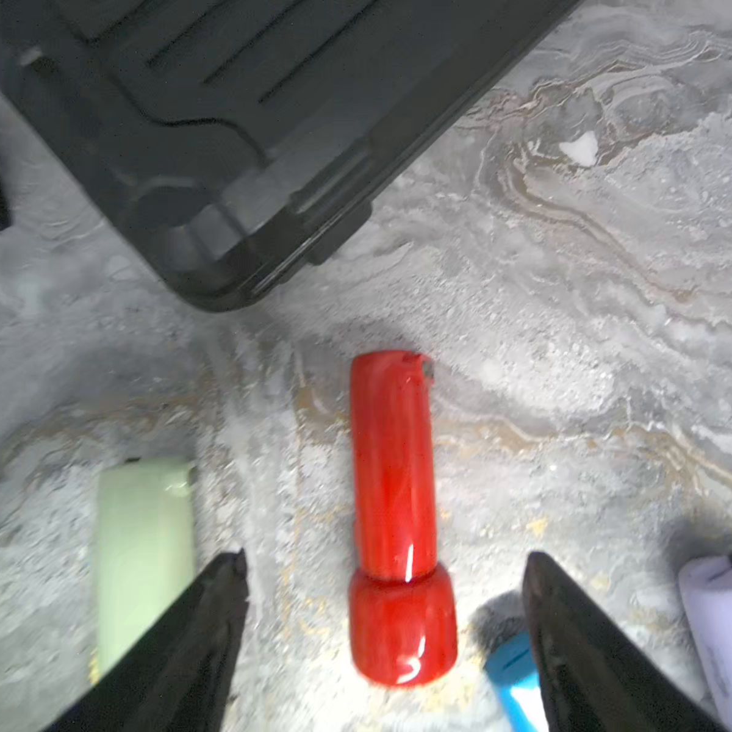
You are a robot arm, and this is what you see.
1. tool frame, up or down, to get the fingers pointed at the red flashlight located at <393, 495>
Go down.
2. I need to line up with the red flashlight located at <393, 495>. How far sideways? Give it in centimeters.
From here, 0.4cm to the right.
